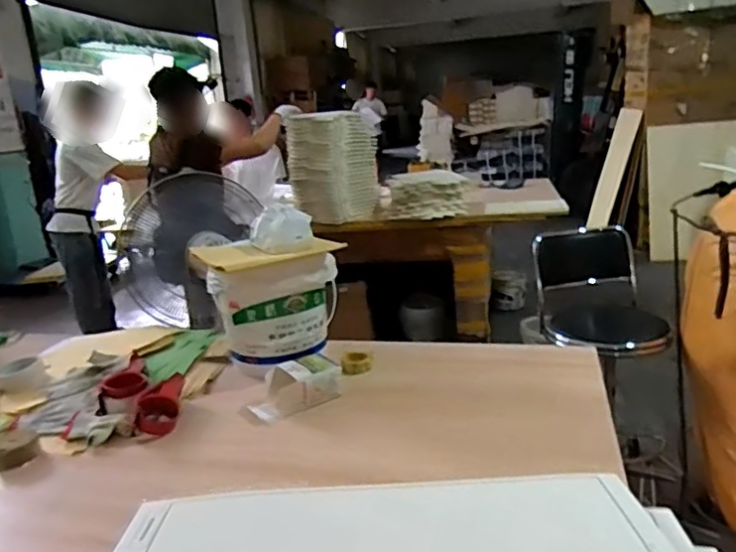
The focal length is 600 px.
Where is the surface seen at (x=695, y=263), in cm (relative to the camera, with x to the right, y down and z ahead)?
(87.8, -3.3, 161.2)

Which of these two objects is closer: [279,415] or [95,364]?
[279,415]

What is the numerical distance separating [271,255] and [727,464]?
4.416ft

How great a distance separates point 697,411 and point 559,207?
3.837ft

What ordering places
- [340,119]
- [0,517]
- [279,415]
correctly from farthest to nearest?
1. [340,119]
2. [279,415]
3. [0,517]

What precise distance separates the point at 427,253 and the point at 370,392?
1.76 m

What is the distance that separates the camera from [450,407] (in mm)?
1141

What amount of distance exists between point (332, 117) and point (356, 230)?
51.9 cm

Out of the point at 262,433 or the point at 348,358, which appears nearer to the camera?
the point at 262,433

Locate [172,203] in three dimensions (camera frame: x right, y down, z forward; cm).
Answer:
(-62.5, -23.3, 192.1)

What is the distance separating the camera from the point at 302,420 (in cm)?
110.1

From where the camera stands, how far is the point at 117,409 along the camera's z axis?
1159mm

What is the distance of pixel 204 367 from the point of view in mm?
1328

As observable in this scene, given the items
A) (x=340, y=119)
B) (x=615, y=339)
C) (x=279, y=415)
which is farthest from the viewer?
(x=340, y=119)

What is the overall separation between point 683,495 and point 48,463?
1758 mm

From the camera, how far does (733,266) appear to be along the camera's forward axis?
140.7cm

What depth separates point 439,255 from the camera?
9.566ft

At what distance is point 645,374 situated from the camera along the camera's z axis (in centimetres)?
266.3

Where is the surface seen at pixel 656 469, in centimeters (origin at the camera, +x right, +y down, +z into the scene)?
(94.5, 63.3, 197.4)

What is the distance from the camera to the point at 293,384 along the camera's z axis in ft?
3.57

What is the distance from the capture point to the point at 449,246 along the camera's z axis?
2.91 metres

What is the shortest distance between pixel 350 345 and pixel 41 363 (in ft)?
2.31

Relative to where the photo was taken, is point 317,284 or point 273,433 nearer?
point 273,433
